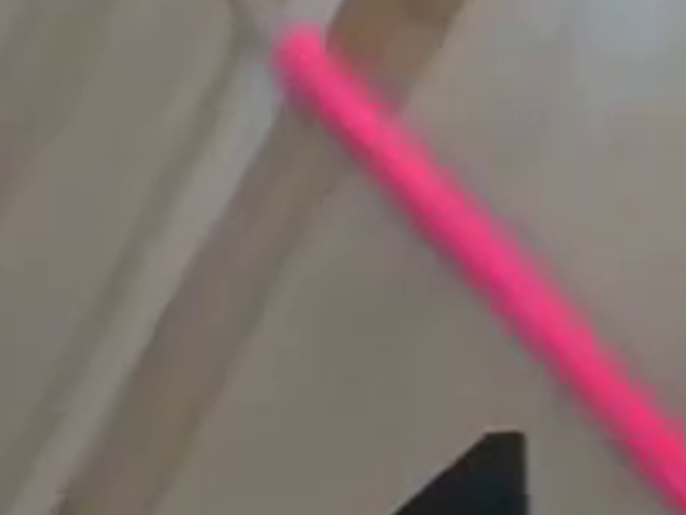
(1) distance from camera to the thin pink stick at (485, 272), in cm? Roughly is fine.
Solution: The range from the camera to the thin pink stick at (485, 272) is 16 cm.
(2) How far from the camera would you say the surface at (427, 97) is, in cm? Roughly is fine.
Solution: Measured from the camera, the surface at (427, 97) is 17 cm away.
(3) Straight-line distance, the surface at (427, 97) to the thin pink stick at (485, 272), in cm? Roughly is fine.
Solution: The surface at (427, 97) and the thin pink stick at (485, 272) are 3 cm apart.
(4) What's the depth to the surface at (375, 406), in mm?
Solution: The camera sees the surface at (375, 406) at a depth of 165 mm.
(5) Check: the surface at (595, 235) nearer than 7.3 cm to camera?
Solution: No.
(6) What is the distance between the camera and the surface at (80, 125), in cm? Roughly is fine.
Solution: The camera sees the surface at (80, 125) at a depth of 17 cm.
